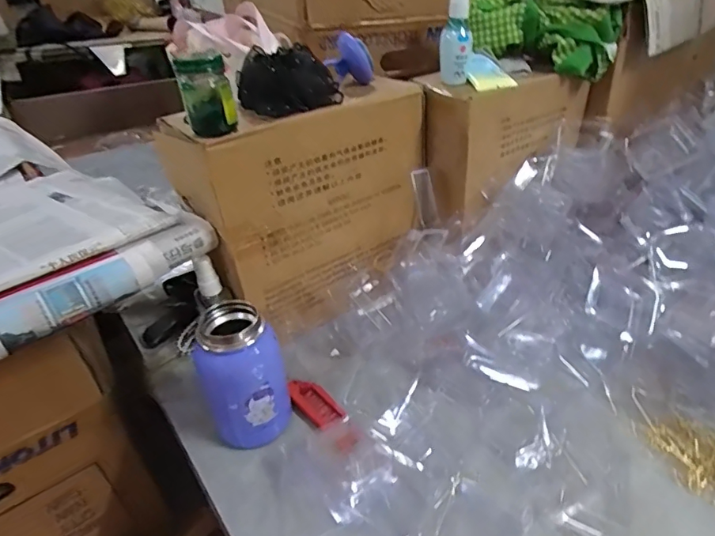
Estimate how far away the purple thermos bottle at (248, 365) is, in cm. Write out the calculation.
Endpoints: (221, 302), (264, 446)
Actual size ≈ 14.3 cm
Size in pixels = √((264 - 221)² + (446 - 302)²) = 150 px
Focal length ≈ 480 px
Distance from the camera = focal length · actual size / size in pixels = 480 · 14.3 / 150 = 45.8 cm
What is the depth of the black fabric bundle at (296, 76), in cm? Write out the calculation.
Endpoints: (237, 94), (343, 94)
Actual size ≈ 11.4 cm
Size in pixels = 343 - 237 = 106 px
Distance from the camera = focal length · actual size / size in pixels = 480 · 11.4 / 106 = 51.6 cm
